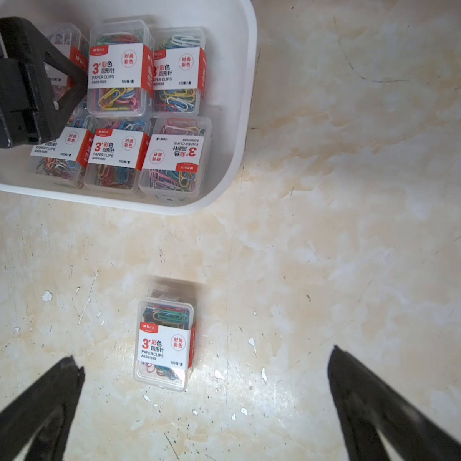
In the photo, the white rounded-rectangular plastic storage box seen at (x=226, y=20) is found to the right of the gripper.
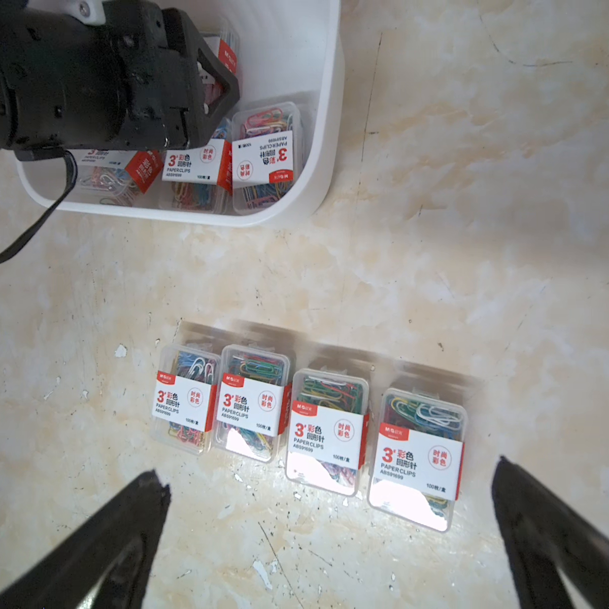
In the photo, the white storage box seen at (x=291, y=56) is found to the left of the gripper.
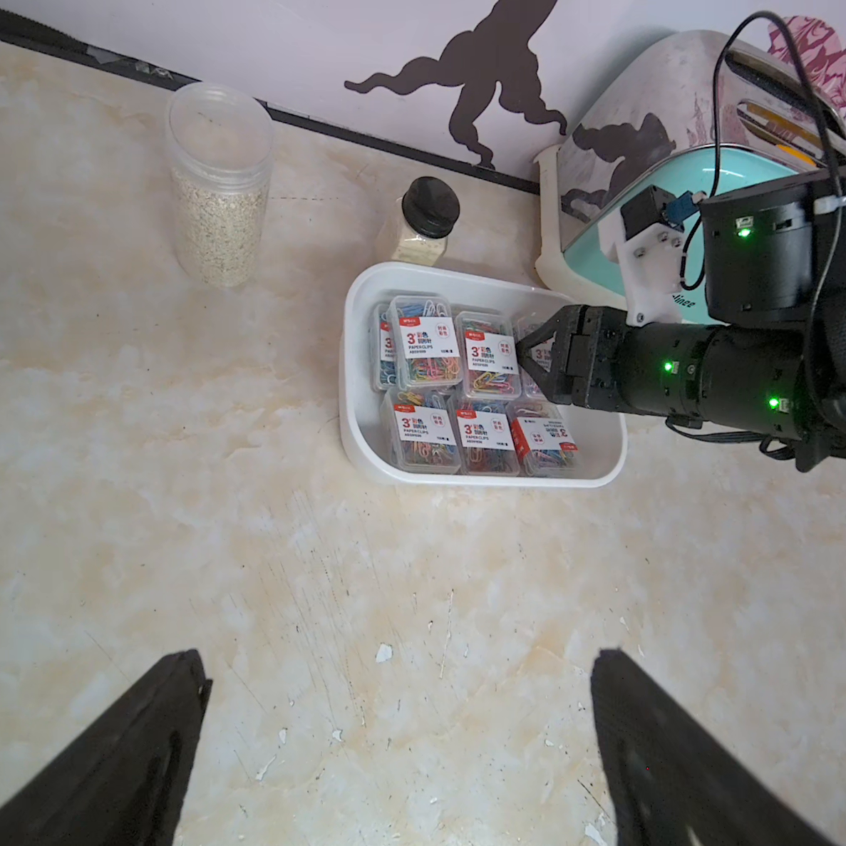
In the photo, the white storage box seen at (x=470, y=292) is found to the right of the gripper.
